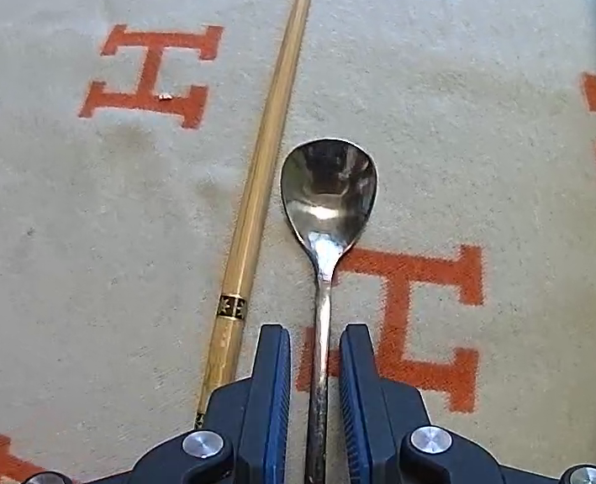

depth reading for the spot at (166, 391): 13.0 cm
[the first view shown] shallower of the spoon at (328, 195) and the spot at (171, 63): the spoon at (328, 195)
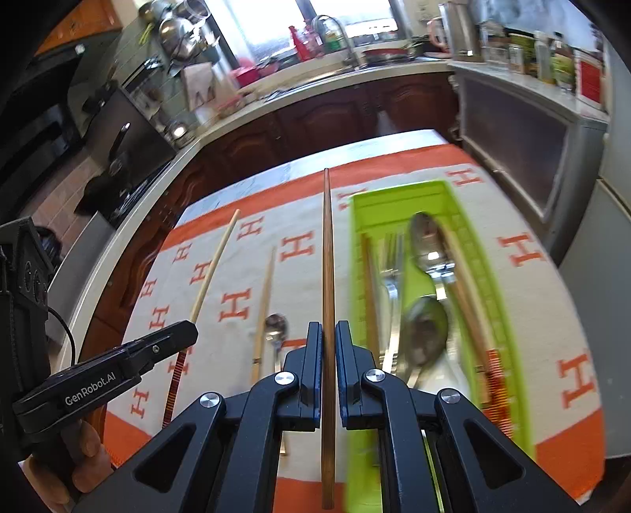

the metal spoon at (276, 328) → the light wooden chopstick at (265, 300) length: 5.1 cm
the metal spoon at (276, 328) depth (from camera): 23.8 cm
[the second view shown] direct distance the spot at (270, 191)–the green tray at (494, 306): 41.5 cm
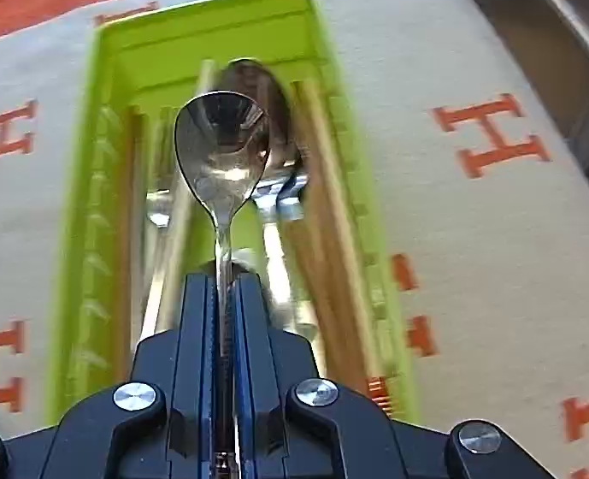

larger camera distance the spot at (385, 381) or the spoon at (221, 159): the spot at (385, 381)
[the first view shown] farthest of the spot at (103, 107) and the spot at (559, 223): the spot at (103, 107)
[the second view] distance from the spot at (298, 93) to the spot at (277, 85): 58.1 cm
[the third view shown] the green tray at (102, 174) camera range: 22.2 cm
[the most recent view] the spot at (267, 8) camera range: 25.1 cm
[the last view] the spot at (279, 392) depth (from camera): 8.7 cm
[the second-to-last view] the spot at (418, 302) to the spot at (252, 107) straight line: 107.2 cm
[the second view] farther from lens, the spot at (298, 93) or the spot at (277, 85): the spot at (277, 85)
